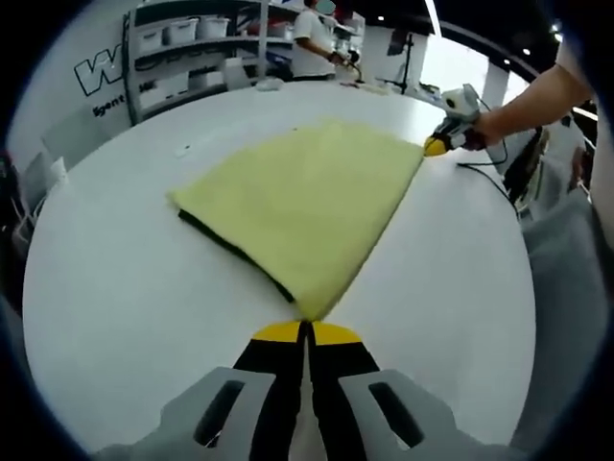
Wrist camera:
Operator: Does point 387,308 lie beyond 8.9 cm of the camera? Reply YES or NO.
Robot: YES
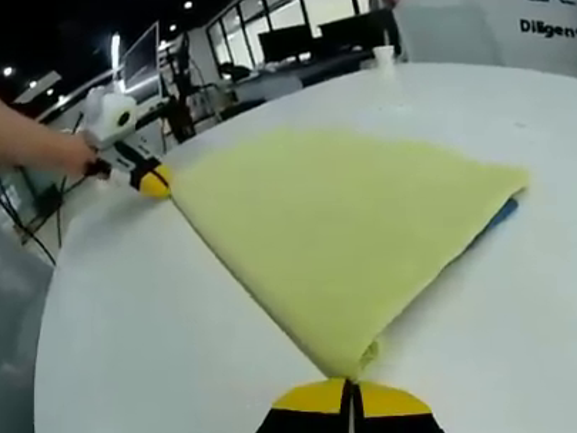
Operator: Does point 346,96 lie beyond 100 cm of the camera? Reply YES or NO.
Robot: NO
